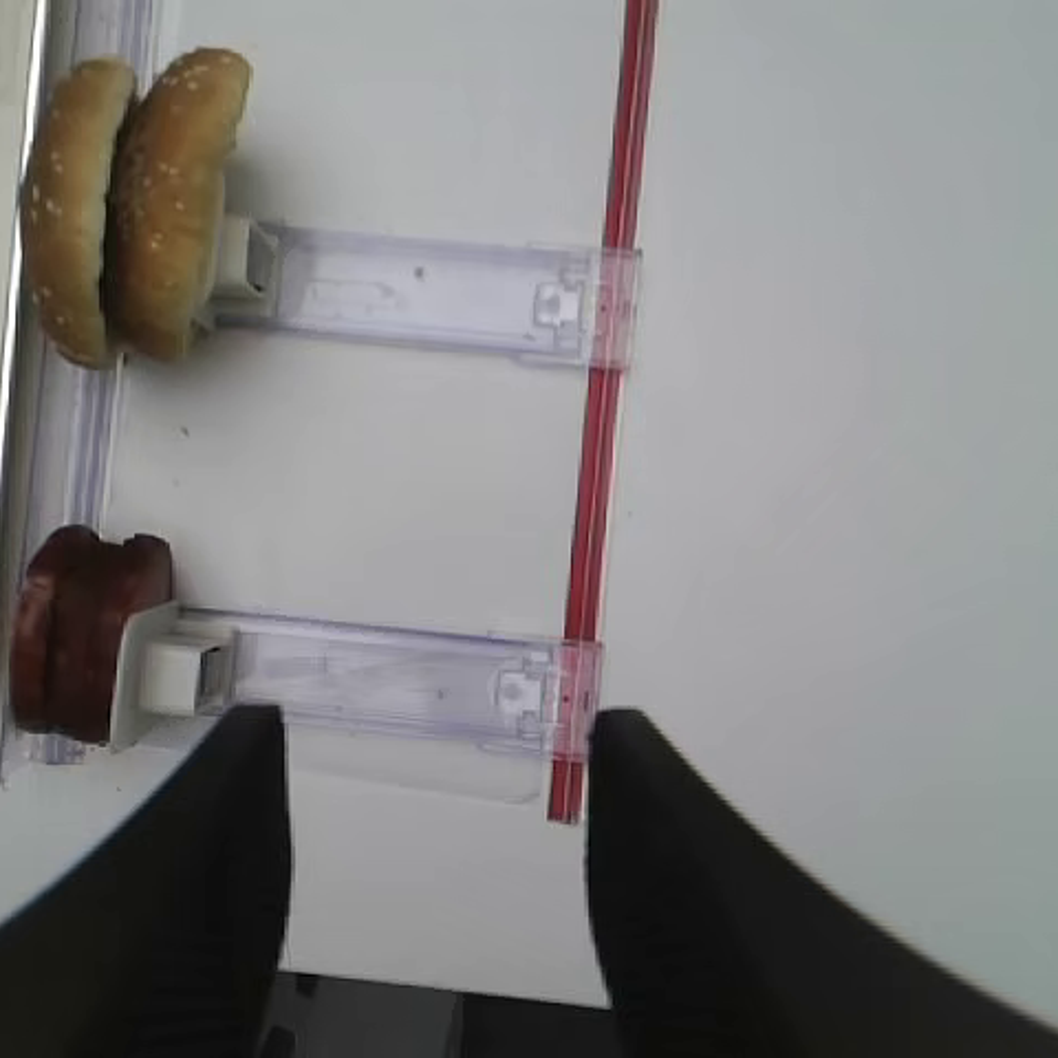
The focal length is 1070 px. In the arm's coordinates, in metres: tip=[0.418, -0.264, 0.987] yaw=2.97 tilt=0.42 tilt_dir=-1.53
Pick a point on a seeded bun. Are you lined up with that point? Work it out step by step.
Seeded bun: at (73, 144)
Where the gripper would land: (497, 618)
Offset right in the picture: about -0.100 m
Offset up in the picture: about 0.121 m
Picture right, in the arm's axes = (cos(yaw), sin(yaw)) = (cos(2.97), sin(2.97)) = (-0.985, 0.171)
Picture up, in the arm's axes = (-sin(yaw), cos(yaw)) = (-0.171, -0.985)
Move = offset right * picture right + offset up * picture up = -0.100 * (-0.985, 0.171) + 0.121 * (-0.171, -0.985) = (0.078, -0.136) m
New position = tip + move = (0.418, -0.264) + (0.078, -0.136) = (0.496, -0.400) m
Length of the move = sqrt(0.078^2 + (-0.136)^2) = 0.157 m
Lined up (within 0.02 m)? 0.157 >= 0.02, so no
